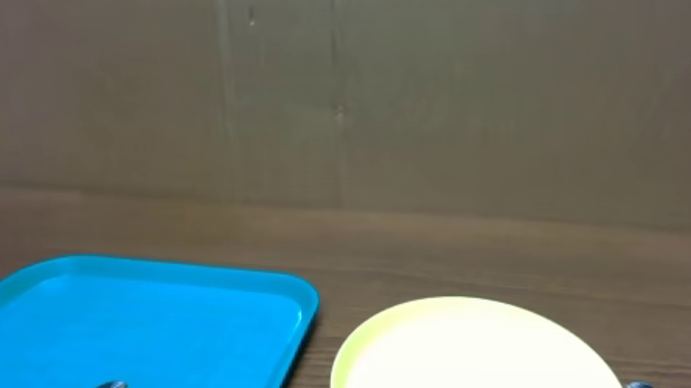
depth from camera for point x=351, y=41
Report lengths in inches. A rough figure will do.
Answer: Roughly 23 inches.
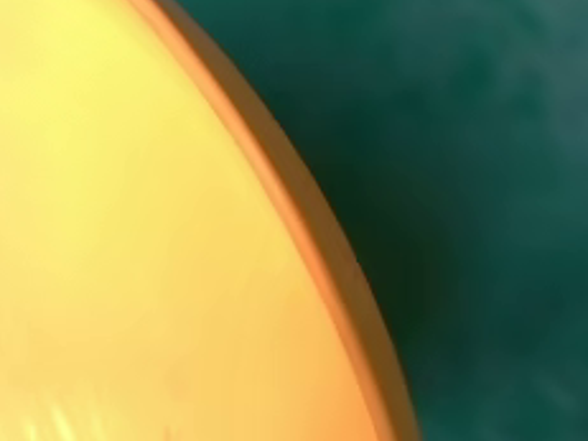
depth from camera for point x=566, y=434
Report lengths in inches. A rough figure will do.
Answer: Roughly 7 inches.
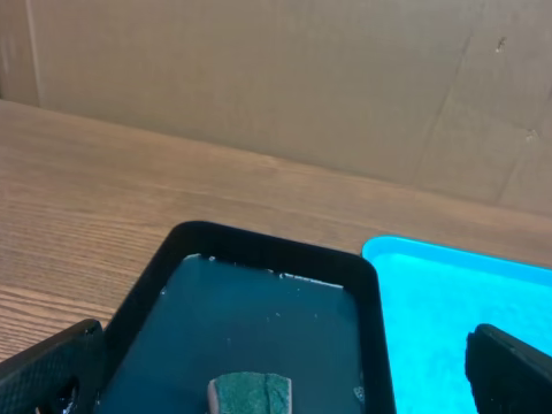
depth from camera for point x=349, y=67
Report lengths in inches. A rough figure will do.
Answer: Roughly 21 inches.
